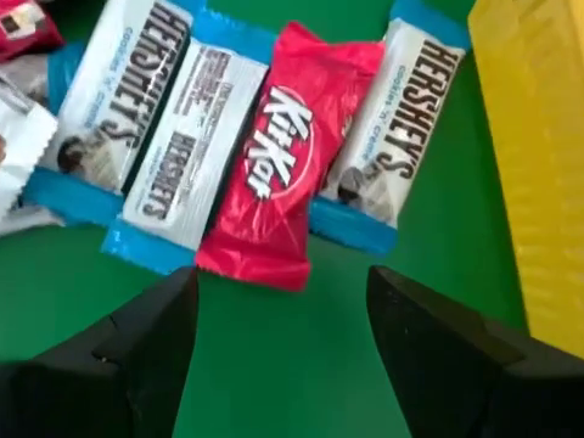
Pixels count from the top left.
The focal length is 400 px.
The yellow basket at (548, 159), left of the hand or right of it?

right

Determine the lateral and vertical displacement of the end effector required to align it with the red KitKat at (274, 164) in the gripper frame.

Left by 0.2 cm; up by 2.6 cm.

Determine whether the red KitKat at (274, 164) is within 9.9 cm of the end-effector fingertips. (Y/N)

Y.

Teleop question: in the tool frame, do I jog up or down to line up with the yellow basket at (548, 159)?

Up.

